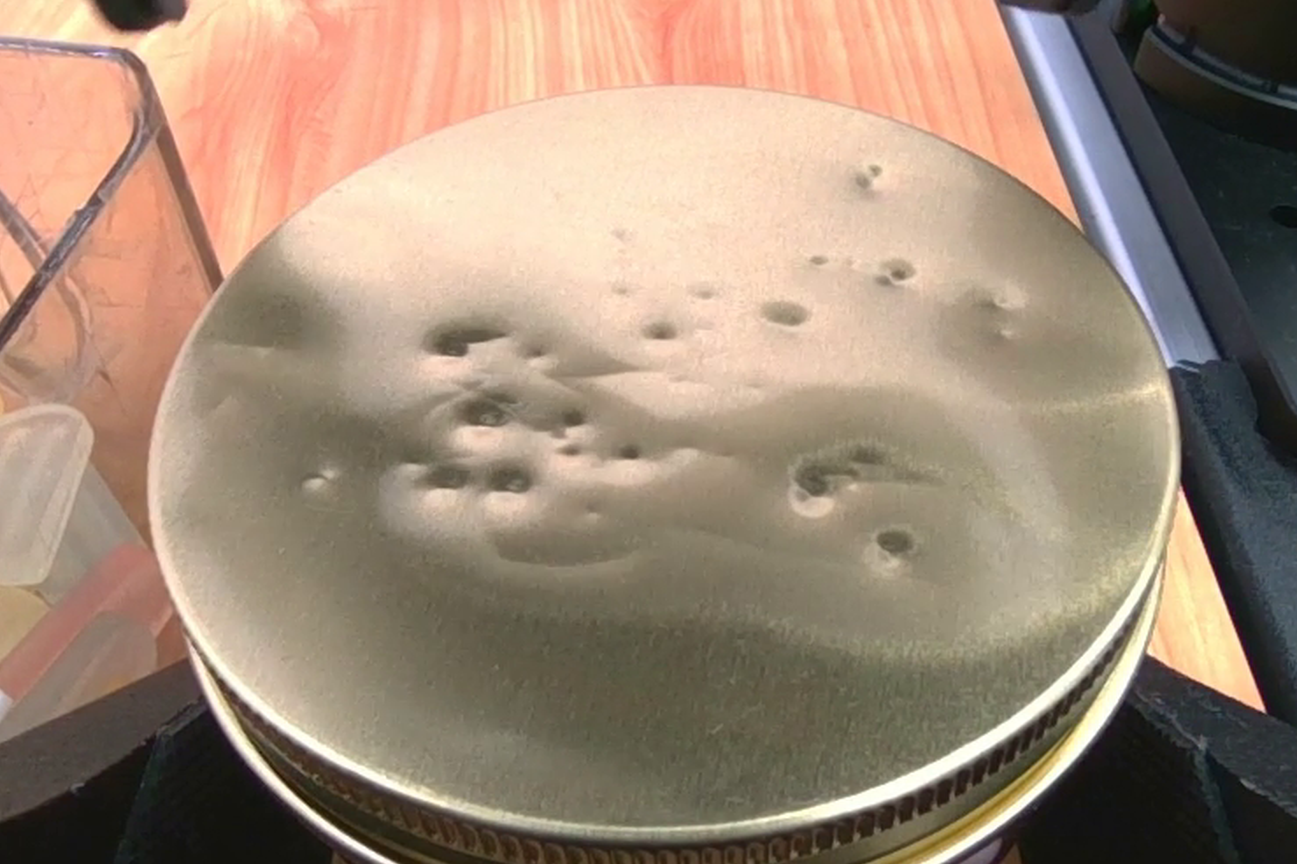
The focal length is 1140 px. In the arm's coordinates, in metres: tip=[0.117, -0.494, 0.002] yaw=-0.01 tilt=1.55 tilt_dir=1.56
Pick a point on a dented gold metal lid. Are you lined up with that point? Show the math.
Dented gold metal lid: at (666, 445)
Where the gripper would land, going straight down: (677, 612)
Offset right in the picture ≈ 0.001 m
Offset up in the picture ≈ -0.024 m, after correcting for the viewing angle (in raw pixels, the point is above the landing spot)
Picture right, in the arm's axes = (cos(yaw), sin(yaw)) = (cos(-0.01), sin(-0.01)) = (1.000, -0.010)
Picture up, in the arm's axes = (-sin(yaw), cos(yaw)) = (0.010, 1.000)
Move = offset right × picture right + offset up × picture up = 0.001 × (1.000, -0.010) + (-0.024) × (0.010, 1.000) = (0.001, -0.024) m
Target = tip + move = (0.117, -0.494) + (0.001, -0.024) = (0.118, -0.518) m
Distance to move = √(0.001² + (-0.024)²) = 0.024 m
Lined up (within 0.02 m)? 0.024 ≥ 0.02, so no
